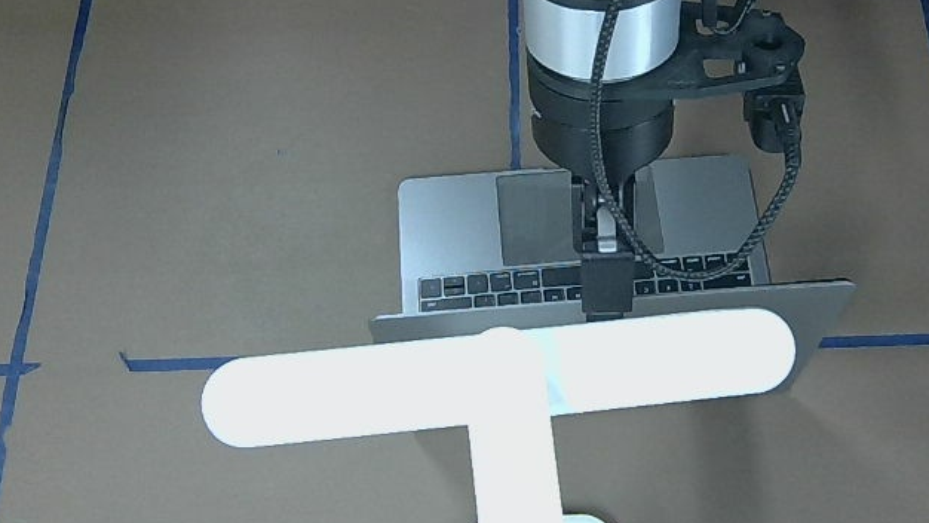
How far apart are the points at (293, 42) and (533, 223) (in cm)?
29.2
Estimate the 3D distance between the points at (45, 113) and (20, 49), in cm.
7.2
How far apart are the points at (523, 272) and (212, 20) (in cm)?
39.2
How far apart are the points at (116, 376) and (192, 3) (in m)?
0.36
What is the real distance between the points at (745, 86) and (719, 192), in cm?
40.5
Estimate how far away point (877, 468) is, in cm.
81.0
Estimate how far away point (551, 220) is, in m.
0.88
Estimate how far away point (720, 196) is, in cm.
89.1
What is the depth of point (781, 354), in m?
0.49
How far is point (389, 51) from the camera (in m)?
0.95
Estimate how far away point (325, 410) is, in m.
0.47
